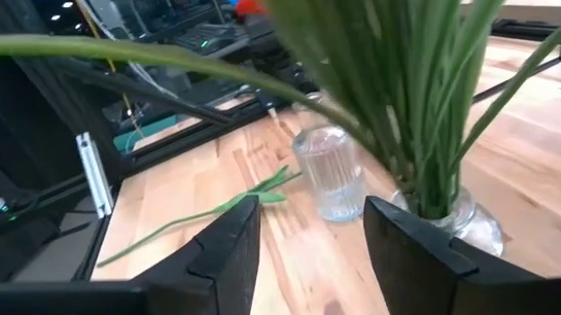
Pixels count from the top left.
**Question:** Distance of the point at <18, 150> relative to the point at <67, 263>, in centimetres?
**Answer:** 86 cm

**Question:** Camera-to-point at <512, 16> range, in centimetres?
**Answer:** 27 cm

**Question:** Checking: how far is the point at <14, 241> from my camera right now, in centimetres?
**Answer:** 212 cm

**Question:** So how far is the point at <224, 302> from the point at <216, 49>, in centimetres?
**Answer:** 105 cm

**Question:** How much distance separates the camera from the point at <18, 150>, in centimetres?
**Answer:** 223 cm

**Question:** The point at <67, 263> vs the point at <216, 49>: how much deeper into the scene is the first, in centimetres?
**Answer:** 98 cm

